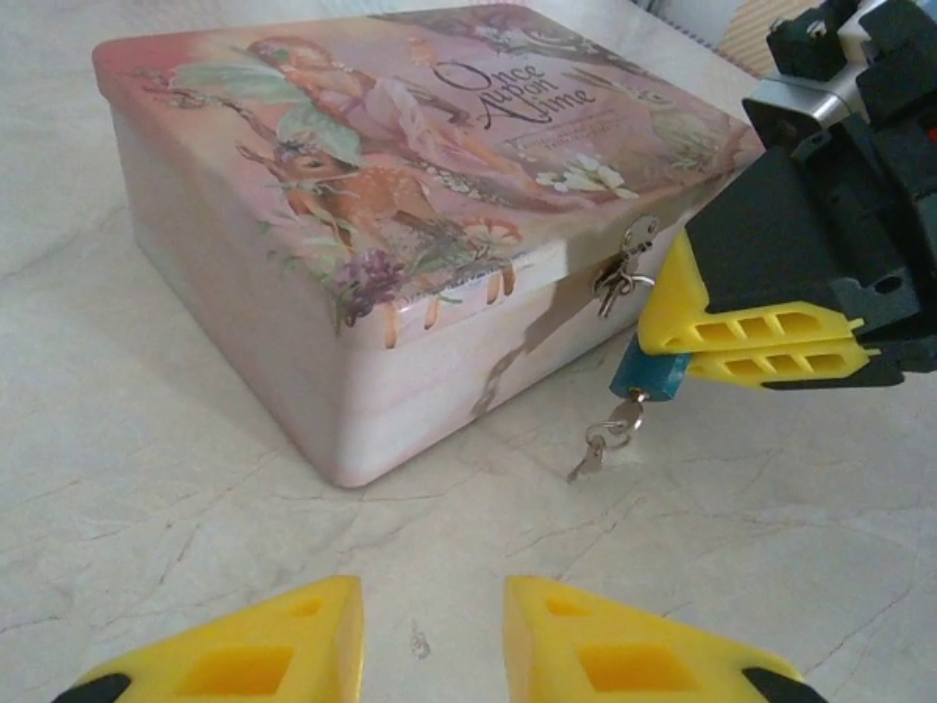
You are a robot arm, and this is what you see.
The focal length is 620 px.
[request] how much do we shift the wrist sideways to center the fingers on the tin near <252, 299>
[reply] 5.8 cm left
[request] how much do we shift the wrist sideways to center the fingers on the padlock near <644, 377>
[reply] 7.2 cm right
[request] How far ahead, along the approach direction, is the padlock near <644, 377> from the gripper fingers?
[reply] 11.8 cm
[request] How far ahead along the tool axis is the tin near <252, 299> from the TCP?
[reply] 12.2 cm
[request] How much up or down, in tool terms, separates the jaws' aim from the tin near <252, 299>?
[reply] 0.8 cm up
